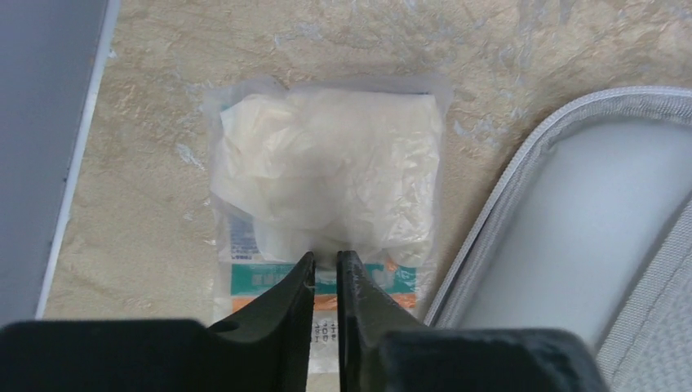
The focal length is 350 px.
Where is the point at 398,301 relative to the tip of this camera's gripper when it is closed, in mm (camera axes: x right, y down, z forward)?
(29, 20, 7)

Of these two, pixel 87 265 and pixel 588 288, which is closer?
pixel 588 288

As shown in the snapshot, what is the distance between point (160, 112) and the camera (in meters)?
0.139

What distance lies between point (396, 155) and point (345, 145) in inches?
0.76

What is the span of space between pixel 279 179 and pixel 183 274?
6.5 cm

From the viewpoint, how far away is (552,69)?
14.1 centimetres

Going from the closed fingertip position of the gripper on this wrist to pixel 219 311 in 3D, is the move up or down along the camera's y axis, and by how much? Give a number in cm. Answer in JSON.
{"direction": "down", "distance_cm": 2.5}

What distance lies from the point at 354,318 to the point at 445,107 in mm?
98

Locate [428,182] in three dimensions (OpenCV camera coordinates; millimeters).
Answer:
(29, -6, 133)

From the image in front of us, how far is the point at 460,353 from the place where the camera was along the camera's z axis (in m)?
0.032

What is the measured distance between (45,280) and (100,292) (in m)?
0.024

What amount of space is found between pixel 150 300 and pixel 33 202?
0.206ft

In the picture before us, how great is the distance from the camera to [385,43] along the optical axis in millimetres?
138

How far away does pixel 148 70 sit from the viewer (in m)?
0.136

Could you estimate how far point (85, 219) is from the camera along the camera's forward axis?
146 millimetres

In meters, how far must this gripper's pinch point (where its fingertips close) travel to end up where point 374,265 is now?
0.018

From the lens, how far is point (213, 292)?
0.505ft

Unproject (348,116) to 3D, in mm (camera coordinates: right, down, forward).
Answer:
(-1, -30, 129)

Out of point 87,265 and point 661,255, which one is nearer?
point 661,255

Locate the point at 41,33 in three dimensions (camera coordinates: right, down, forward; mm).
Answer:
(-118, -63, 132)

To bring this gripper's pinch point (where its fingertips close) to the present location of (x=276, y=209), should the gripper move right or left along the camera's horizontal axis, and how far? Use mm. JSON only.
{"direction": "left", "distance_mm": 21}

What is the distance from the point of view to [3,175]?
139 mm

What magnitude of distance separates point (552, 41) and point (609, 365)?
0.415 feet

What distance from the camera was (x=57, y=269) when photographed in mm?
150
